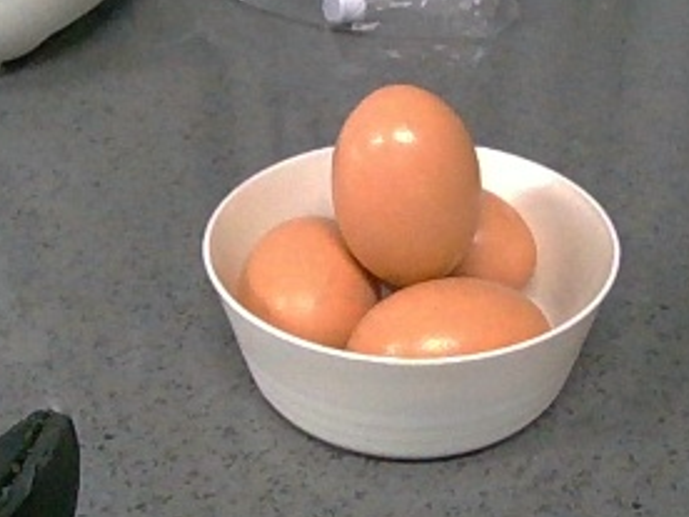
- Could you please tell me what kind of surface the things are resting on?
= They are resting on a grey surface with dark speckles.
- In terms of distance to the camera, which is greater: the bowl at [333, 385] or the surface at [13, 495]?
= bowl at [333, 385]
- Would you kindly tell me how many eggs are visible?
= Four eggs are visible.
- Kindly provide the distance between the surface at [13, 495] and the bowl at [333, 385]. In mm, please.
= 167
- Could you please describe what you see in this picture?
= A white bowl holding brown eggs sits on a speckled grey surface, with one egg standing upright on top of the others. A clear plastic object with a white end and part of a rounded white object are visible along the top edge. A dark gripper tip shows at the lower left.
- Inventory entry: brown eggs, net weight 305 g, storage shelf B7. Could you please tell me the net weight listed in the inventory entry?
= 305 g
